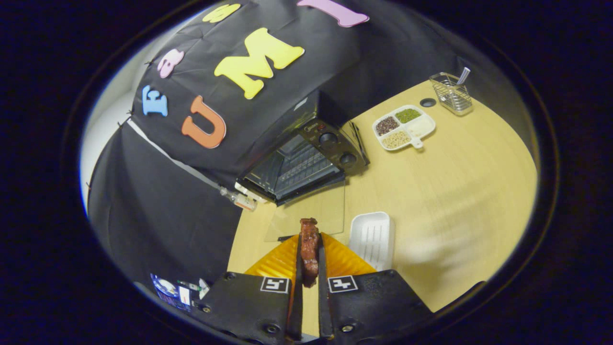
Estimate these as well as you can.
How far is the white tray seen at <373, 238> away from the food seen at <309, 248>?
Roughly 19.5 centimetres in a straight line.
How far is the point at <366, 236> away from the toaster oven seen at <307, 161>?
Roughly 32.9 centimetres in a straight line.
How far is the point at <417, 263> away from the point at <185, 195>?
Roughly 110.9 centimetres in a straight line.
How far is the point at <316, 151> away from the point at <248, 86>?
Roughly 47.2 centimetres in a straight line.
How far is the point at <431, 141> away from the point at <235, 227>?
Roughly 102.4 centimetres in a straight line.
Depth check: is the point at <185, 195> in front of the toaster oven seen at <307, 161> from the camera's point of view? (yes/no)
no
